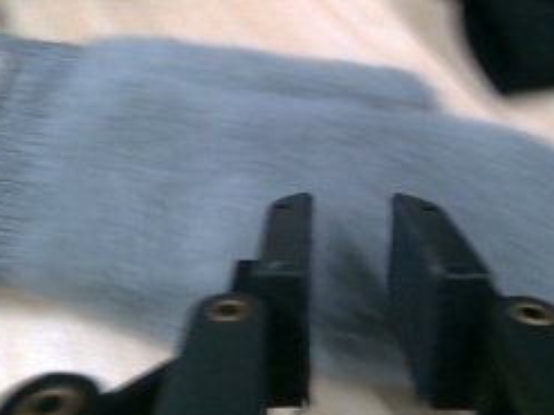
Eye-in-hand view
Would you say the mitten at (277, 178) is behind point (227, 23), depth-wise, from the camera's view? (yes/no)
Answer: No.
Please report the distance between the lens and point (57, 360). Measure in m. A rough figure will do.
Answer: It's 0.14 m away.
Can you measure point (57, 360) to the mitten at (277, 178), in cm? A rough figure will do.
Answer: Best guess: 8 cm.
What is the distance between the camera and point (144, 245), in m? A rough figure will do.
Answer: Estimated at 0.15 m.
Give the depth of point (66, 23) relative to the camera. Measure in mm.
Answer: Roughly 203 mm.
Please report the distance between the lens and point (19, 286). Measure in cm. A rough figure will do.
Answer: 15 cm.
